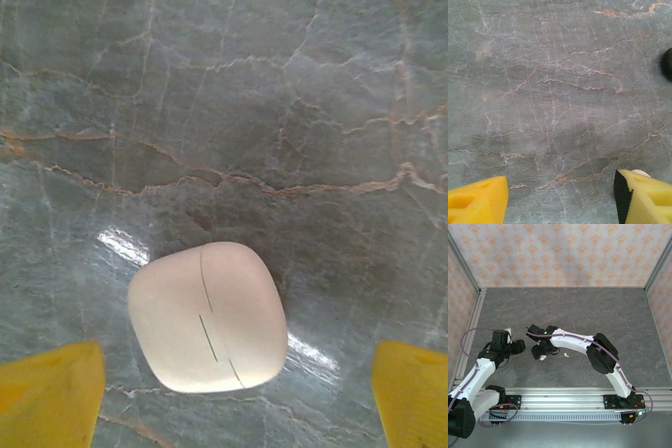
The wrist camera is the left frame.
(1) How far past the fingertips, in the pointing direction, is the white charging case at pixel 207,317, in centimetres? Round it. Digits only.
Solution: 1
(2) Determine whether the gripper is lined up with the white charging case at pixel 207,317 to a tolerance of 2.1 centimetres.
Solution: Yes.
